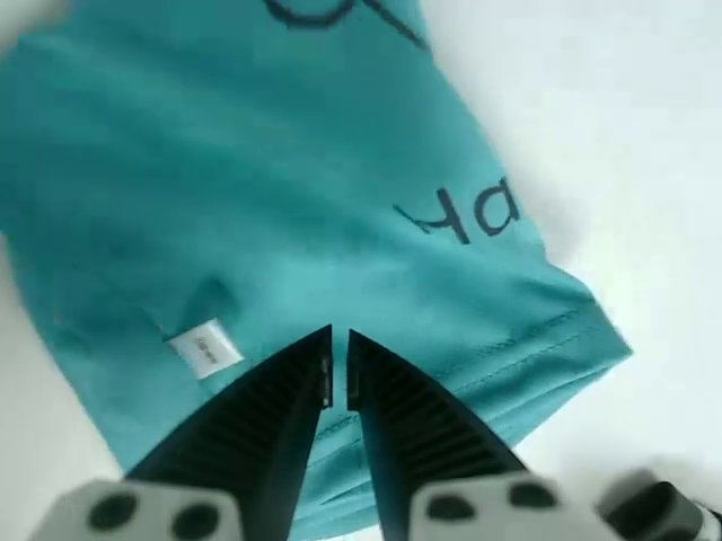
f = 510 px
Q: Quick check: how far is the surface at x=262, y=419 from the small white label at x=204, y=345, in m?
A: 0.076 metres
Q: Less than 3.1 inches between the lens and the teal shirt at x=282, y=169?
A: no
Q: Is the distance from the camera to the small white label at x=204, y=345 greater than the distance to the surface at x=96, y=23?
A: yes
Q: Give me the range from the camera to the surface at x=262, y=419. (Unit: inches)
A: 3.8 inches
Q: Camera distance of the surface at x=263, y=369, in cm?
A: 11.5 centimetres
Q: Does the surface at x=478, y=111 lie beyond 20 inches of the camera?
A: no
